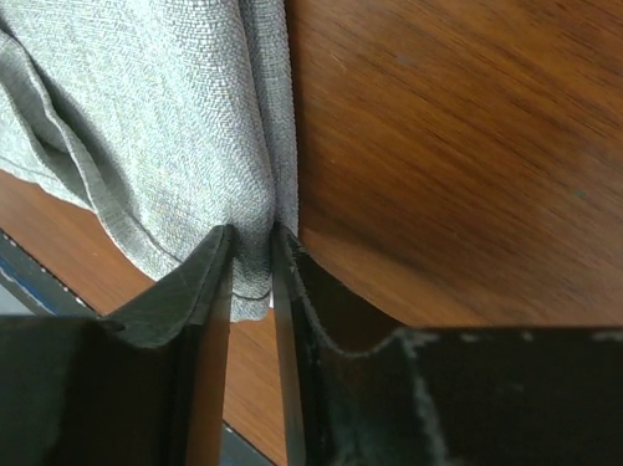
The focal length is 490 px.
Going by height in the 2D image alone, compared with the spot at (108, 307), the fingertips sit higher.
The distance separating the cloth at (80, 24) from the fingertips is 9 centimetres.
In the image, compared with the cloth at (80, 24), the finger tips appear lower.
